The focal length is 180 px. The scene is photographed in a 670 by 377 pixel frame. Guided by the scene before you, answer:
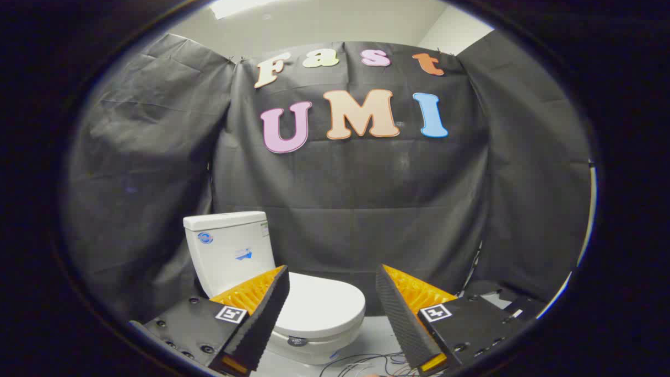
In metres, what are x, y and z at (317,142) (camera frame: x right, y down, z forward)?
(-0.086, -0.255, 0.841)

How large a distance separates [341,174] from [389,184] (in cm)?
22.8

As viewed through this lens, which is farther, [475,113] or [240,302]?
[475,113]

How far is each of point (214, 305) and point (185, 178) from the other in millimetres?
951

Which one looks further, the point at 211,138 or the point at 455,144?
the point at 211,138

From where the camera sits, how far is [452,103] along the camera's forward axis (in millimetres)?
731

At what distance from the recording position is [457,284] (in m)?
0.716

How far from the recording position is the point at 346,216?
82.5cm

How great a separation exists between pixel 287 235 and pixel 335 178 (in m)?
0.403

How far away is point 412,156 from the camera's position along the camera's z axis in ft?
2.555

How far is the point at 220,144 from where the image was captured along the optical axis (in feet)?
3.008

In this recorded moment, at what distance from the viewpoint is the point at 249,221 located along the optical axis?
0.621 m

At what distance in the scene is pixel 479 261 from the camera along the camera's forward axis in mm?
711

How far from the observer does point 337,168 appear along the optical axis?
0.833 m

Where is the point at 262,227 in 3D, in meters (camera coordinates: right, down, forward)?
(-0.292, 0.178, 0.670)

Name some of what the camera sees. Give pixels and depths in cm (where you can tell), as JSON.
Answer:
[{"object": "lid", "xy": [322, 308]}, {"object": "pale floor", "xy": [376, 334]}, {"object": "white toilet", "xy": [238, 268], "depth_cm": 50.0}, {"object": "tank", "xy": [231, 247], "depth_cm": 50.9}]

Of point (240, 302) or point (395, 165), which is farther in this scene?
point (395, 165)

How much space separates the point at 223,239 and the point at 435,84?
1304 mm
